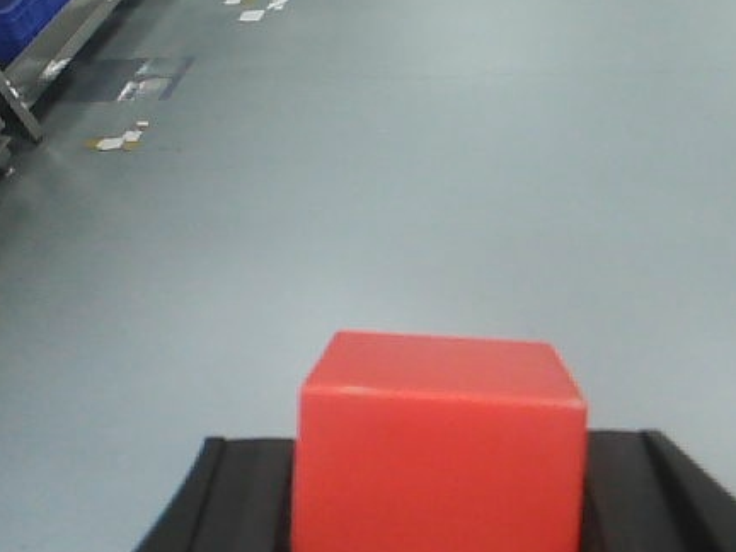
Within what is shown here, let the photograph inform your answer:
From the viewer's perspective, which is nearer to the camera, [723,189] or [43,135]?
[723,189]

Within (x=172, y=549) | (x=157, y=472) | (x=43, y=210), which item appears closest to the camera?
(x=172, y=549)

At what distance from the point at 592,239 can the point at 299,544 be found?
1.47 meters

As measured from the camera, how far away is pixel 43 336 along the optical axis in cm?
165.1

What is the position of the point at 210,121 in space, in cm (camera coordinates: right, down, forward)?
(-33.8, -33.3, 184.8)

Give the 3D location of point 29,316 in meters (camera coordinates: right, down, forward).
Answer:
(-0.653, 0.077, 1.703)

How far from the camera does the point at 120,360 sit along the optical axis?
5.121 feet

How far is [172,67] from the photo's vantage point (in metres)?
2.12

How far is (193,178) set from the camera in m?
1.80

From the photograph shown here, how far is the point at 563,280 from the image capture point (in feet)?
4.78

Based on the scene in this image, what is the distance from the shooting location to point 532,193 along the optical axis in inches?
64.19

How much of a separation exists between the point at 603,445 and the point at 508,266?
1415mm

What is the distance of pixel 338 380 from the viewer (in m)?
0.10

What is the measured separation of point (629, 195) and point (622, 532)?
1561mm

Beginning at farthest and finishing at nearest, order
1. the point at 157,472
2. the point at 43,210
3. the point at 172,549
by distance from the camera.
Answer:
the point at 43,210, the point at 157,472, the point at 172,549

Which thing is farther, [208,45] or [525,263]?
[208,45]

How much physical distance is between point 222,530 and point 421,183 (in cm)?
157.0

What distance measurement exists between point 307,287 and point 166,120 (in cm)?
60.9

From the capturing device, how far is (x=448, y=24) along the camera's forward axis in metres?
2.02

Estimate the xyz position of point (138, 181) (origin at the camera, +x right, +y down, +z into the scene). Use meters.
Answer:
(-0.452, -0.188, 1.713)

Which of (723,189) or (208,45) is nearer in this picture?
(723,189)

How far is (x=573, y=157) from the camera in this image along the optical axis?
167.4 centimetres

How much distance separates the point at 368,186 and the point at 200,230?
13.27 inches
